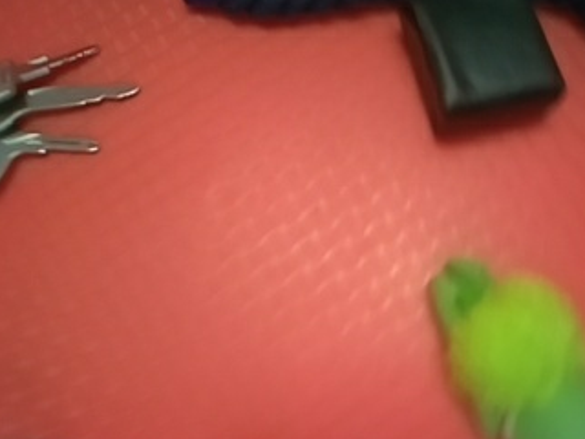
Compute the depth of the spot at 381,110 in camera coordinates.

Roughly 8.7 inches.

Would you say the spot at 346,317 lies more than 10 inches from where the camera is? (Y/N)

N.

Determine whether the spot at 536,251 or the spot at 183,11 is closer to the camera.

The spot at 536,251.

